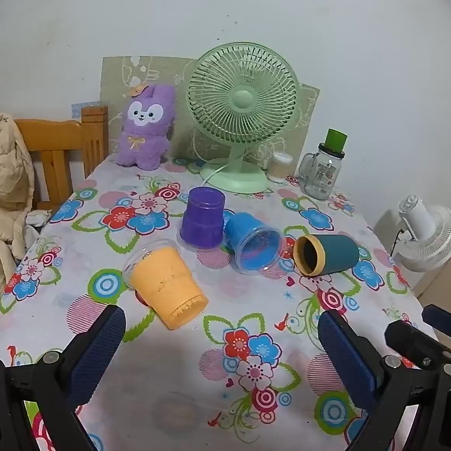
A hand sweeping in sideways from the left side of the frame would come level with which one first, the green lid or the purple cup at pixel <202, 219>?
the purple cup
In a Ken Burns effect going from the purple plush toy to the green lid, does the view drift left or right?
right
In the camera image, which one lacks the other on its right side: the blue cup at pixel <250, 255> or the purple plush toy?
the blue cup
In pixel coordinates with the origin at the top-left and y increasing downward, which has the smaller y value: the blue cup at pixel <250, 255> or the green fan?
the green fan
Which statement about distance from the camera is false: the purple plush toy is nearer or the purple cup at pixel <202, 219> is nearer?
the purple plush toy is nearer
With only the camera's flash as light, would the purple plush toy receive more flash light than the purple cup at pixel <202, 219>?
no
